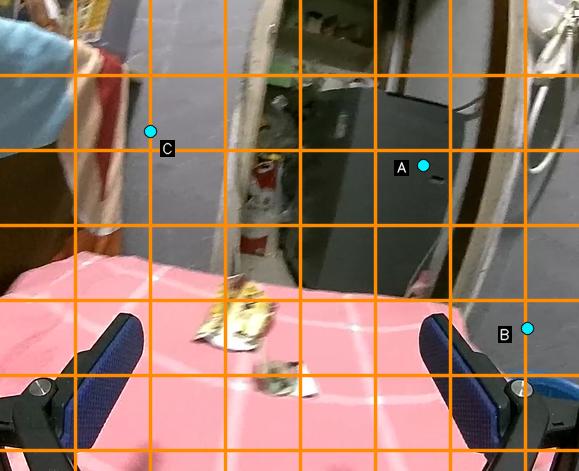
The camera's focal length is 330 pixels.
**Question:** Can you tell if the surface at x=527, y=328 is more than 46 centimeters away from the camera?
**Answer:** yes

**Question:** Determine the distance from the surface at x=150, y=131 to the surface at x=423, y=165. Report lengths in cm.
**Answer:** roughly 94.0 centimeters

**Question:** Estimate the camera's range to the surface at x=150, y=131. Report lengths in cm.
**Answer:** roughly 60.6 centimeters

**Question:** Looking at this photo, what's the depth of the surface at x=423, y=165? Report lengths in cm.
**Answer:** roughly 113.4 centimeters

